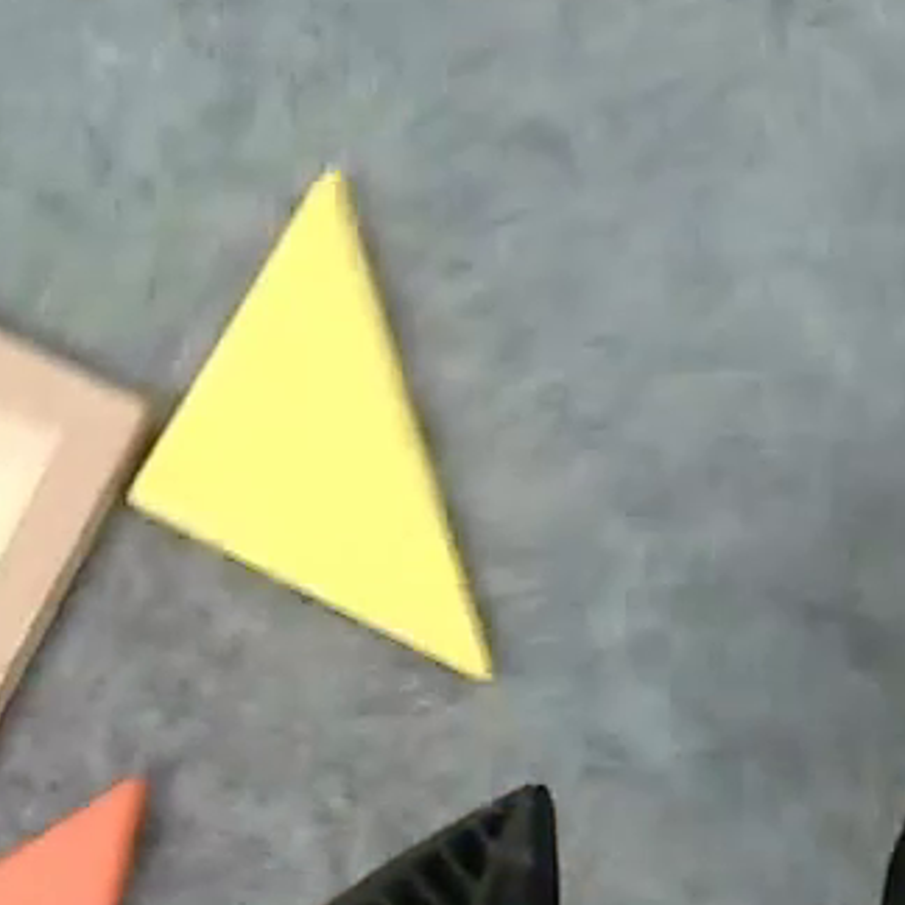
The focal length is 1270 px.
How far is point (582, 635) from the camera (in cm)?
24.4
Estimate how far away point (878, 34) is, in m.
0.27
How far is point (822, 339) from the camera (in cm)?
26.0
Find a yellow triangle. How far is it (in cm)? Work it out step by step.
Pixel: (286, 462)
Edges: (138, 508), (413, 424)
Span in the image = sqrt((413 - 138)**2 + (508 - 424)**2) = 288 px
Actual span ~ 5.0 cm
Depth = focal length * actual span / span in the image = 1270 * 5.0 / 288 = 22.0 cm
